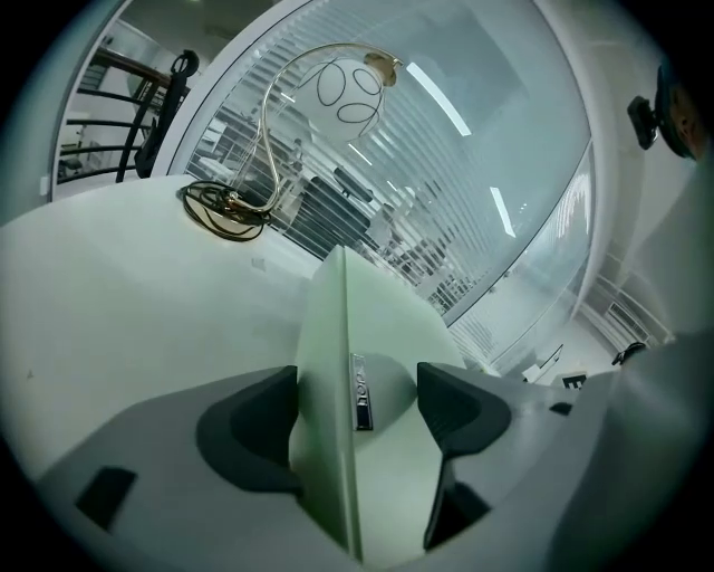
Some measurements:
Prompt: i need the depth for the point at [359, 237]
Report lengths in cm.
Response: 40.4 cm

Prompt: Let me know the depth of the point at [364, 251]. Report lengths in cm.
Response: 42.8 cm

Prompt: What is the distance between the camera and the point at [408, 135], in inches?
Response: 11.5 in

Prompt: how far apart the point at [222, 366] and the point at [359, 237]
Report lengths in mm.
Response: 370 mm

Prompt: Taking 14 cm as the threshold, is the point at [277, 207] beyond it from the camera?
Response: yep

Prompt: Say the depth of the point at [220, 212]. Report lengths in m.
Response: 0.183 m

